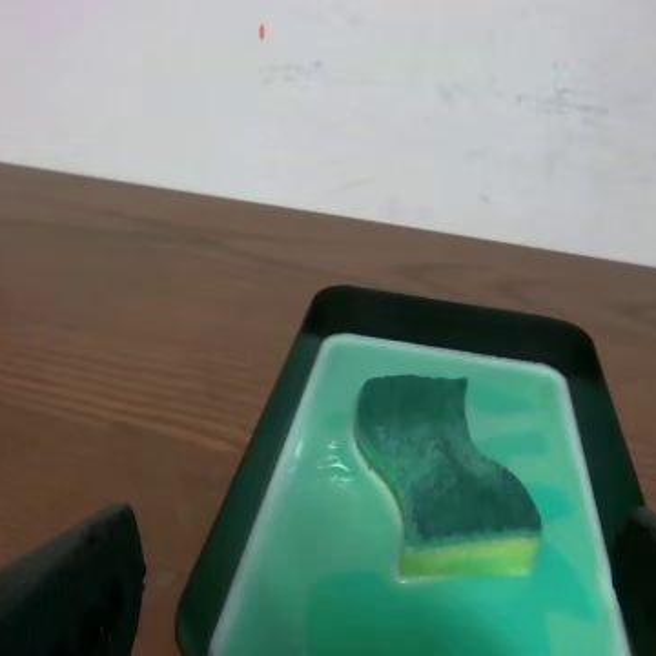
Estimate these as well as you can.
The Euclidean distance from the gripper fingertips to the dark green sponge is 8.4 inches.
